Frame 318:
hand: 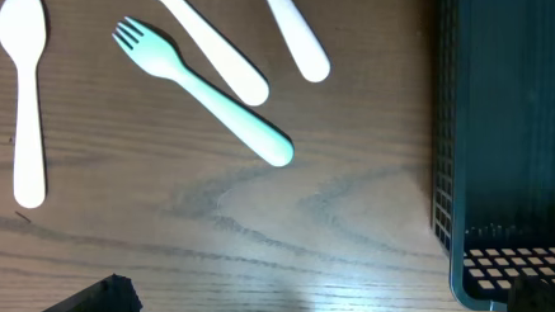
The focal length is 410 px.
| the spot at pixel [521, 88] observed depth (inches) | 11.5 |
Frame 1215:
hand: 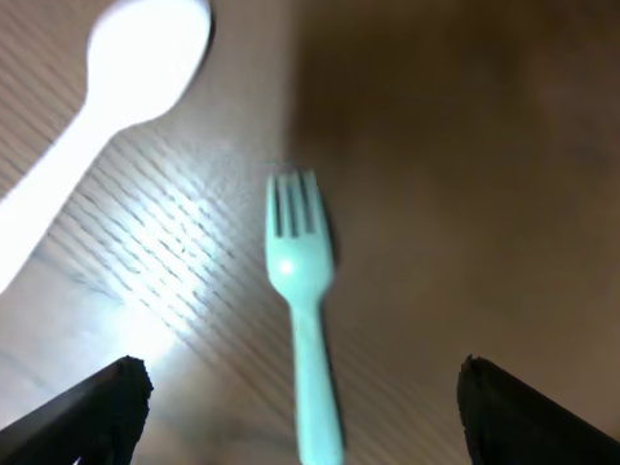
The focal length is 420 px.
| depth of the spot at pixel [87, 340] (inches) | 7.5 |
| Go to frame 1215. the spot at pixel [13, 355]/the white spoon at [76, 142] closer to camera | white spoon at [76, 142] |
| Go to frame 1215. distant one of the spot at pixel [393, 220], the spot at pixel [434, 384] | spot at pixel [434, 384] |
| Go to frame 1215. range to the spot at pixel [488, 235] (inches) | 7.0 |
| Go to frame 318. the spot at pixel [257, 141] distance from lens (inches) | 12.2 |
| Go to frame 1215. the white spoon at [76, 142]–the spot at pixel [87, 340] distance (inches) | 3.6 |
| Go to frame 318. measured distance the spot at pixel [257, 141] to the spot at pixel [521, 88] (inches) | 8.0 |
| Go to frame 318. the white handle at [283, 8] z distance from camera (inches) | 11.8 |
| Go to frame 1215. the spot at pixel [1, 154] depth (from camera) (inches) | 6.3 |
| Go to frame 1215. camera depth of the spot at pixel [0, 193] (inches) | 6.5 |
